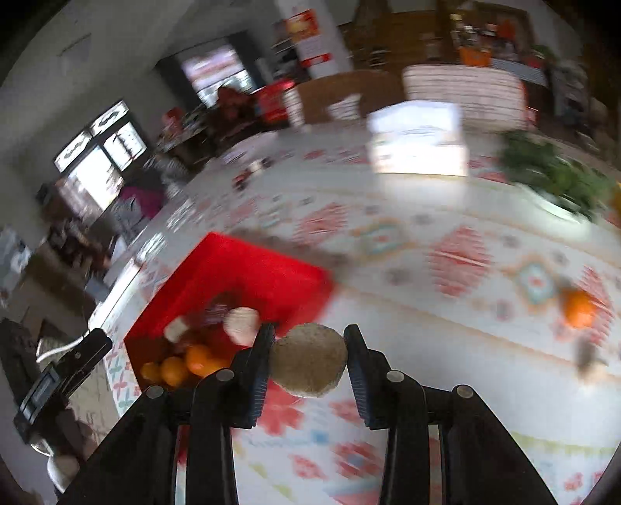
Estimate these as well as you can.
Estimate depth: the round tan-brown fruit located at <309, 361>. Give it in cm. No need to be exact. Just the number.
10
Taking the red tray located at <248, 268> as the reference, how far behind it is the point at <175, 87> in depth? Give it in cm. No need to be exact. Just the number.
322
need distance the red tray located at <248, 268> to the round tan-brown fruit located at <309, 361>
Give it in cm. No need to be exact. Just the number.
23
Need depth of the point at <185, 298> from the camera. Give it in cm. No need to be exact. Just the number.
32
